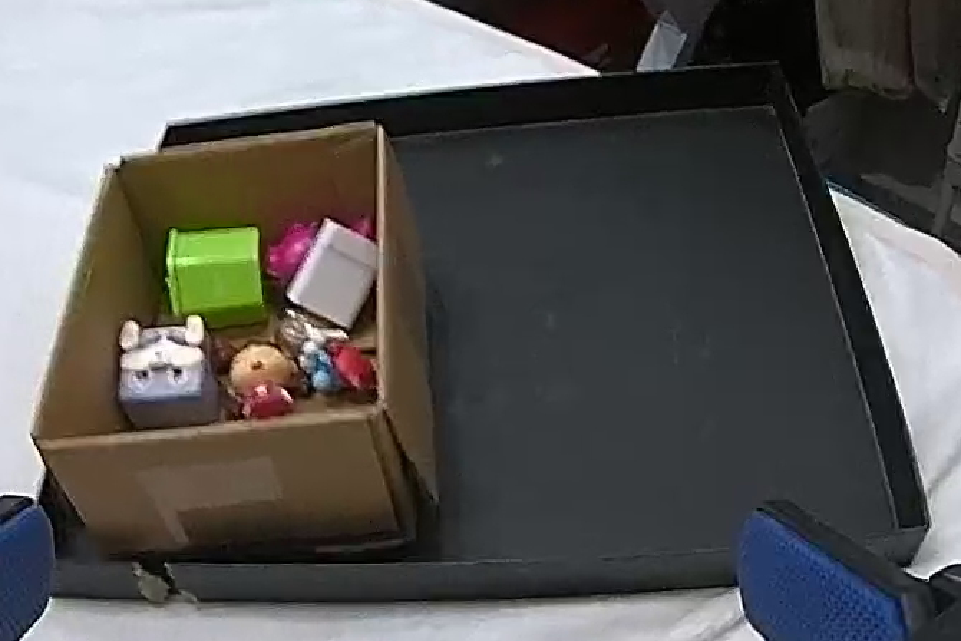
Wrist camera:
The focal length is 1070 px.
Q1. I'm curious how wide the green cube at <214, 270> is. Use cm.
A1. 5.0

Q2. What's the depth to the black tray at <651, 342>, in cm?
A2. 53.4

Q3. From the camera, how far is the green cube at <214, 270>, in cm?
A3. 54.5

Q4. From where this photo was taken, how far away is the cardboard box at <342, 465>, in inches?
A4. 16.4

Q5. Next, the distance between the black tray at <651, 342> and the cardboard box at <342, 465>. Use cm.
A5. 19.6

